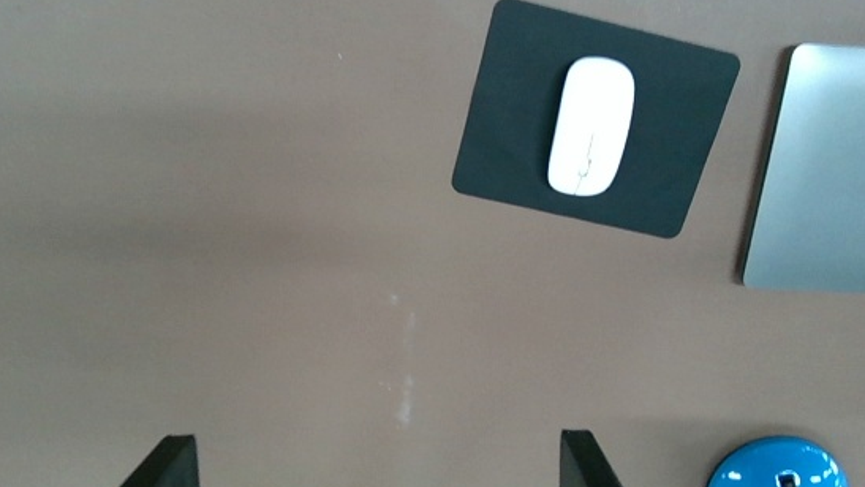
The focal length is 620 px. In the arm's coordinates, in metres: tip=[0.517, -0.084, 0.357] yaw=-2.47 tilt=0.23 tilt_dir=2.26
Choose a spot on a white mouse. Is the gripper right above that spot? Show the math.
White mouse: at (596, 101)
Spot straight below the gripper: (405, 147)
Error right in the picture: about 0.153 m
Error up in the picture: about 0.038 m
Picture right, in the arm's axes = (cos(yaw), sin(yaw)) = (cos(-2.47), sin(-2.47)) = (-0.783, -0.622)
Picture up, in the arm's axes = (-sin(yaw), cos(yaw)) = (0.622, -0.783)
Move = error right * picture right + error up * picture up = 0.153 * (-0.783, -0.622) + 0.038 * (0.622, -0.783) = (-0.096, -0.125) m
Goal = tip + move = (0.517, -0.084) + (-0.096, -0.125) = (0.421, -0.209) m
Distance to move = sqrt((-0.096)^2 + (-0.125)^2) = 0.158 m
Lined up (within 0.02 m)? 0.158 >= 0.02, so no
